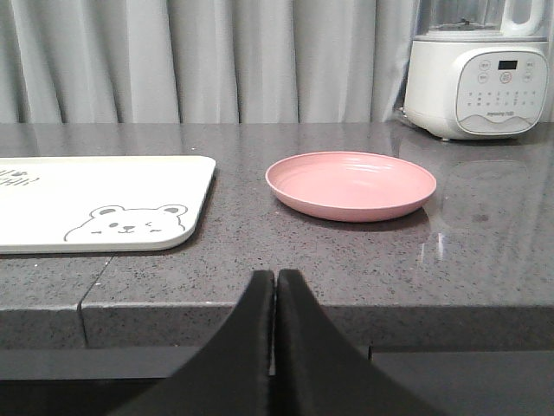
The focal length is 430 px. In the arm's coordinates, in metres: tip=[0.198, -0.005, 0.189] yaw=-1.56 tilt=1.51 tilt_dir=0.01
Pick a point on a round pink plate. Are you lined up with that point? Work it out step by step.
Round pink plate: at (352, 186)
Spot straight below the gripper: below the image
Offset right in the image: about 0.095 m
Offset up in the image: about 0.391 m
Image right, in the arm's axes = (cos(yaw), sin(yaw)) = (cos(-1.56), sin(-1.56)) = (0.011, -1.000)
Image up, in the arm's axes = (-sin(yaw), cos(yaw)) = (1.000, 0.011)
Move = offset right * image right + offset up * image up = 0.095 * (0.011, -1.000) + 0.391 * (1.000, 0.011) = (0.392, -0.091) m
Target = tip + move = (0.198, -0.005) + (0.392, -0.091) = (0.590, -0.096) m
Distance to move = sqrt(0.392^2 + (-0.091)^2) = 0.402 m
Lined up (within 0.02 m)? 0.402 >= 0.02, so no
